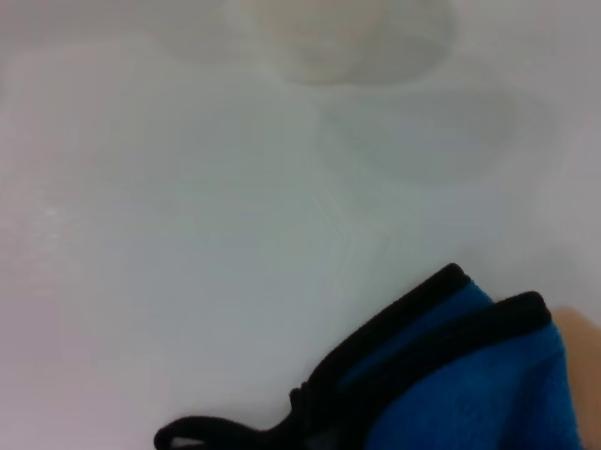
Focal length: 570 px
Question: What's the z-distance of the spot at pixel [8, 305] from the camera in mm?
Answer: 220

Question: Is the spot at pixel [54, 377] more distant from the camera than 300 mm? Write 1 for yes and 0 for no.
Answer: 0

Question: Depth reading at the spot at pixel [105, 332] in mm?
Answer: 216

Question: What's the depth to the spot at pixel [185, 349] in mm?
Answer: 213

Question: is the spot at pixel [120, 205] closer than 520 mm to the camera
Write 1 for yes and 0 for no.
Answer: 1

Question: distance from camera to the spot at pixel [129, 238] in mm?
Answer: 229

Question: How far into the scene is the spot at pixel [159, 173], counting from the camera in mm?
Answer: 239

